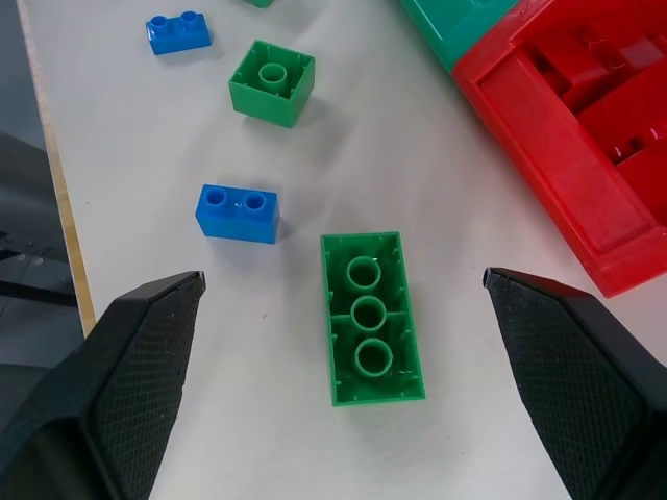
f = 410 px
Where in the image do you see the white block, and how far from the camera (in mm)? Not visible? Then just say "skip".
skip

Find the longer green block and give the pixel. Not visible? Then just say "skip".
[371, 318]

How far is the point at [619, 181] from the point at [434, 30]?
114 mm

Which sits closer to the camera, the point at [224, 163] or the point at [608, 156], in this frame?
the point at [608, 156]

